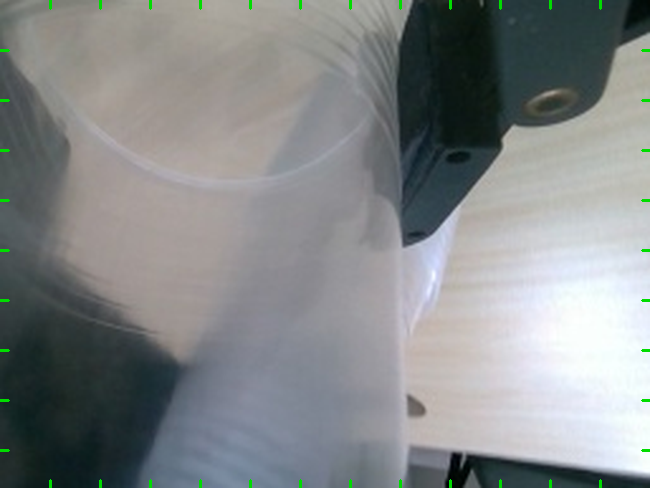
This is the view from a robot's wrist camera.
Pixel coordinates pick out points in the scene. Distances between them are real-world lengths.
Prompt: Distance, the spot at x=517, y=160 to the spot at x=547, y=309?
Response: approx 4.2 inches

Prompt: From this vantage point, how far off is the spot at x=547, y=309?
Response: It's roughly 12.4 inches from the lens.

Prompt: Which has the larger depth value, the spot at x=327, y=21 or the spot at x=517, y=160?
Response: The spot at x=517, y=160 is the more distant one.

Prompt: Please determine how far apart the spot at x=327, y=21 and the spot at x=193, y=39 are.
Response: About 0.7 inches apart.

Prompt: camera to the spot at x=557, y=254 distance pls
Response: Depth: 11.1 inches.

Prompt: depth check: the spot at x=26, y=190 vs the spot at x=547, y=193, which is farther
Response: The farther one is the spot at x=547, y=193.

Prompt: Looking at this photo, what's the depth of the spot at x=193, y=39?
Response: I'd estimate 2.7 inches.

